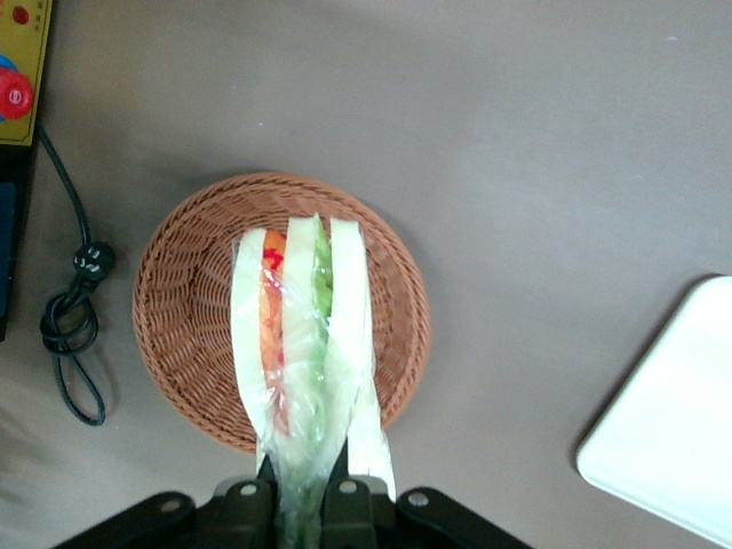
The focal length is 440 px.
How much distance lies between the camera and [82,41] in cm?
43.2

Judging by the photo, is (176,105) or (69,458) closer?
(176,105)

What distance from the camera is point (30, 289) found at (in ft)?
1.64

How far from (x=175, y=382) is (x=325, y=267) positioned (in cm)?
36.4

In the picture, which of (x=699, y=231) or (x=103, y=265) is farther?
(x=103, y=265)

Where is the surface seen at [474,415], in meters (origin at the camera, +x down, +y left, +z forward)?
(0.152, -0.118, 0.496)

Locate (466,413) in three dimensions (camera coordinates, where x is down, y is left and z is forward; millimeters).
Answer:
(149, -109, 496)

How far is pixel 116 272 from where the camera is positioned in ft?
1.60

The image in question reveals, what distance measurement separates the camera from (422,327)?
417mm

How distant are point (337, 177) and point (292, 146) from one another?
0.179 ft

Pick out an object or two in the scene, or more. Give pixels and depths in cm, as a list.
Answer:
- reddish-brown wicker basket [184, 310]: 47.5 cm
- cream-beige tray [675, 447]: 48.3 cm
- sandwich [300, 344]: 14.7 cm

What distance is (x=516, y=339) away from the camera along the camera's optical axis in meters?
0.47

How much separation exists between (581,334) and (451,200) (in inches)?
7.79

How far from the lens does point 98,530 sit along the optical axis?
0.10m

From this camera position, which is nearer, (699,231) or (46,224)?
(699,231)

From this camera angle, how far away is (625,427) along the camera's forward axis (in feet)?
1.58

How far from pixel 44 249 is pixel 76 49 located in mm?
213

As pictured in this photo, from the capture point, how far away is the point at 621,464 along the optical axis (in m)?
0.49
